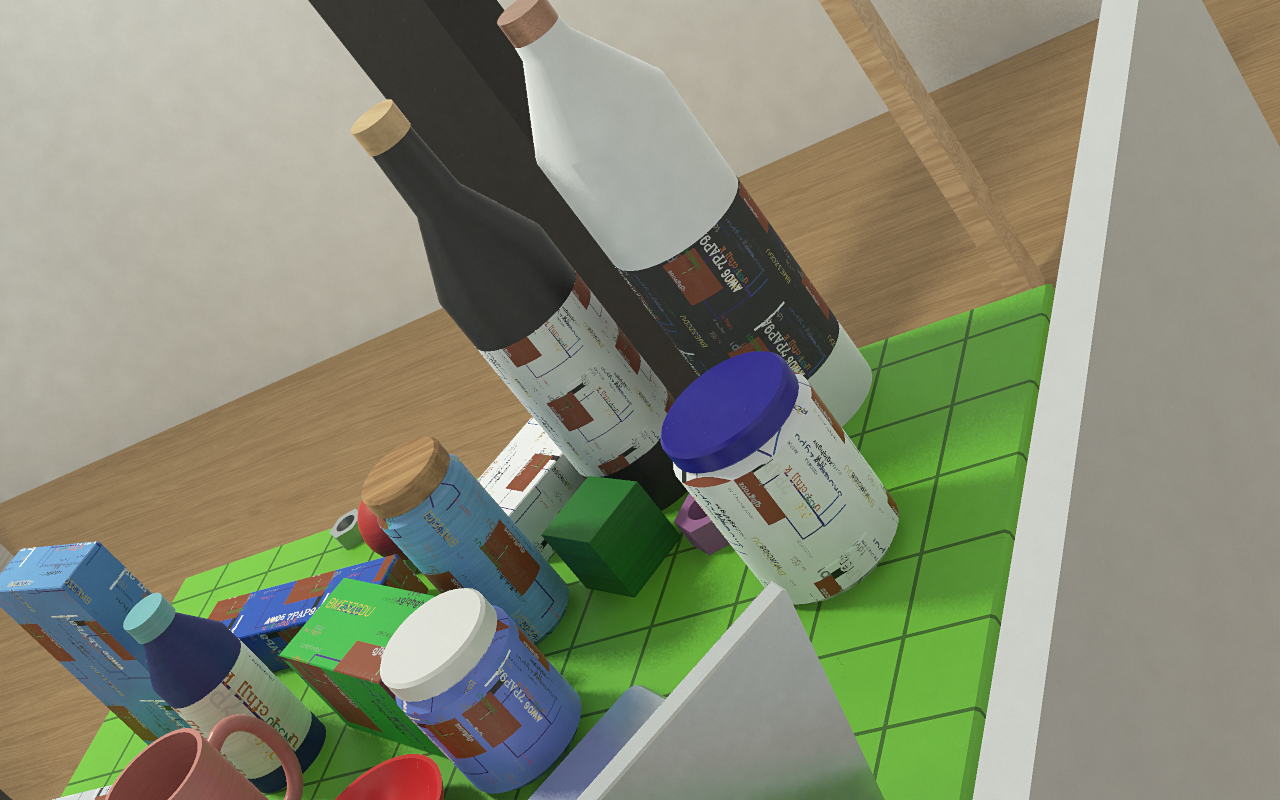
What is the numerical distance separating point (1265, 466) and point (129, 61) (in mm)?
3387

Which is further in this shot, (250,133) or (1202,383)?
(250,133)

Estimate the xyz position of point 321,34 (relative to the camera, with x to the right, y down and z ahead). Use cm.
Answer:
(-61.3, -70.3, 380.3)

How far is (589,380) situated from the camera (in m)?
1.184

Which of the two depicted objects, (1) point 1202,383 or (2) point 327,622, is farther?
(2) point 327,622

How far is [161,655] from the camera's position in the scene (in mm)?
1205

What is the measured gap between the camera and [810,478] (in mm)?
1023

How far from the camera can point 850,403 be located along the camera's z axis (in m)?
1.183

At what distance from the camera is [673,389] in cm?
282.8

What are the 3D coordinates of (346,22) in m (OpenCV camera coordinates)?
(-0.378, -0.486, 2.543)

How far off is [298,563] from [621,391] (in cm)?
39.3

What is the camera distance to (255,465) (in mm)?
4147

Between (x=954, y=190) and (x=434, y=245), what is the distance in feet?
5.711

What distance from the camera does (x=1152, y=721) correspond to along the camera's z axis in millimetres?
701

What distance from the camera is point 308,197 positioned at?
13.356 feet

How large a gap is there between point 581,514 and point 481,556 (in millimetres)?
66

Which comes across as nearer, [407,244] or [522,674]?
[522,674]
